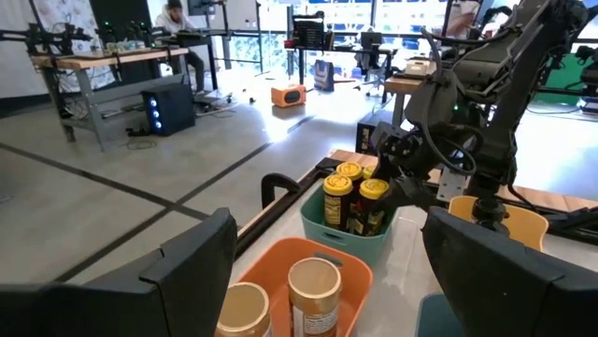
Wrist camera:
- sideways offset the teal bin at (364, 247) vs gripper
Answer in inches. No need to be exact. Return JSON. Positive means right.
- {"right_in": 3}
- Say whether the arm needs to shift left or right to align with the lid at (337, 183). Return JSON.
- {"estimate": "right"}
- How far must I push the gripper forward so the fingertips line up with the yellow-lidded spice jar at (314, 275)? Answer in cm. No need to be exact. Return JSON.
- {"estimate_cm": 18}
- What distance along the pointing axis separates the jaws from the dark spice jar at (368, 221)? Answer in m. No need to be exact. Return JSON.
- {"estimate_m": 0.37}
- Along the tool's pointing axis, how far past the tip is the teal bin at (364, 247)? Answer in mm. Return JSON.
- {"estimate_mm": 292}
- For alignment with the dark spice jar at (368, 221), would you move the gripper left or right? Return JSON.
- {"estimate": "right"}
